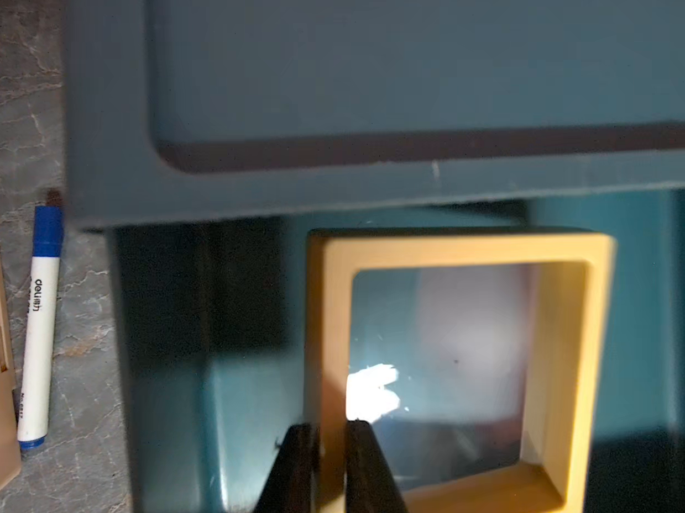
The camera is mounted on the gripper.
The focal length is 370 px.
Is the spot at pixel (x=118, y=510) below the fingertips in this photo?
Yep
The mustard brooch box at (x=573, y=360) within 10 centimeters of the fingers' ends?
Yep
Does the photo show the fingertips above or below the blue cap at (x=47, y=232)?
Below
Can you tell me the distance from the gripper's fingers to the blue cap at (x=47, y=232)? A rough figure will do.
24 centimeters
